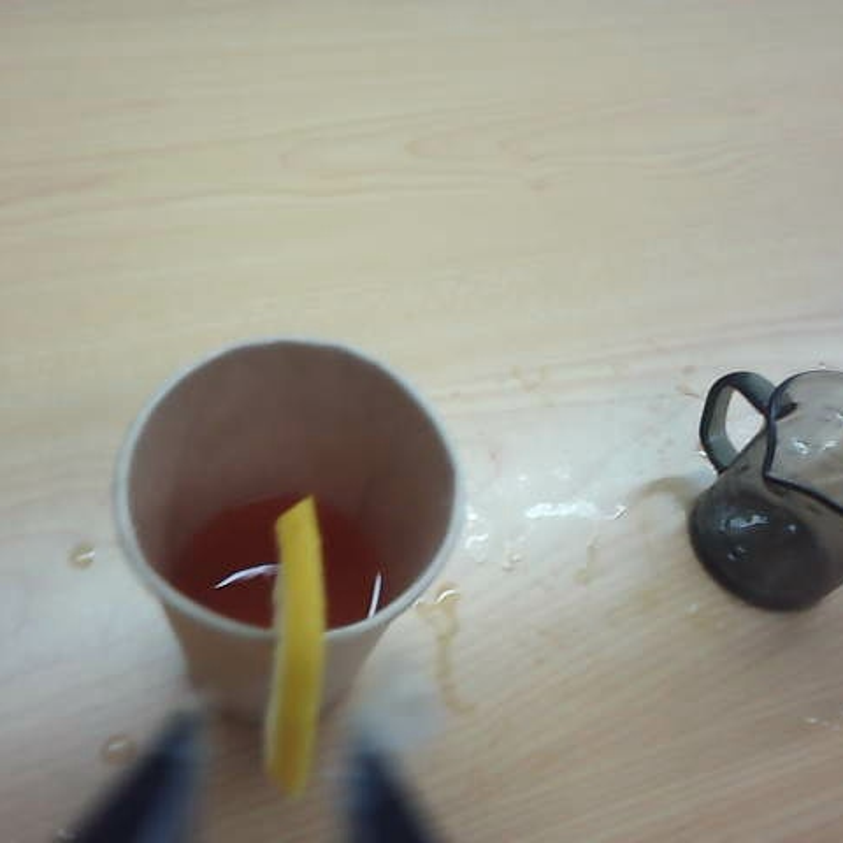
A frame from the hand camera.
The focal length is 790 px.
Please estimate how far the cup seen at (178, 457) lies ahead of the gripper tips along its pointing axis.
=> 3.7 in
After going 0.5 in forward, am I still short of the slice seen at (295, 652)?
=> yes
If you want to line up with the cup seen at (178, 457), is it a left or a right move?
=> left
